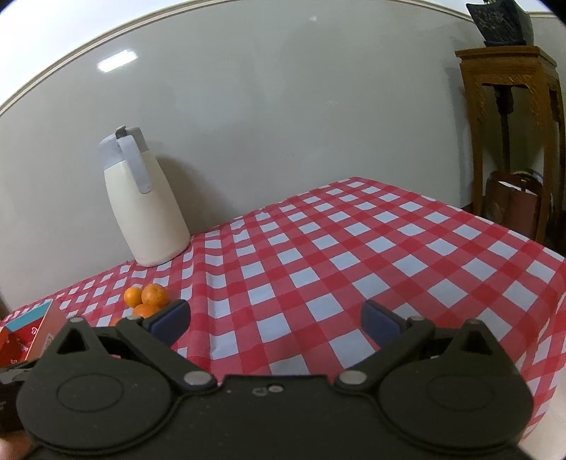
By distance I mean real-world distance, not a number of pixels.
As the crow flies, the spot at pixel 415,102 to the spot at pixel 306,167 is 42.1 cm.
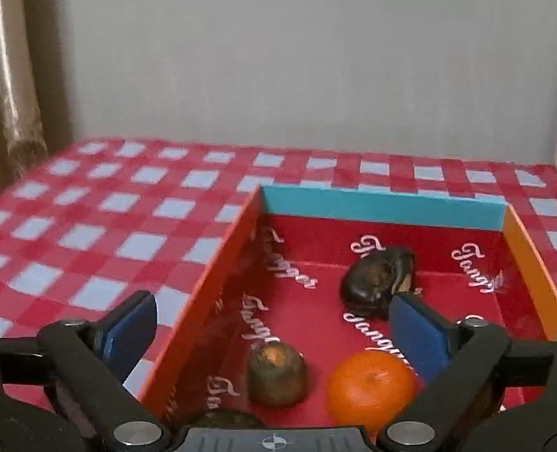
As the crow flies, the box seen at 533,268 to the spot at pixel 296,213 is 15.4 cm.
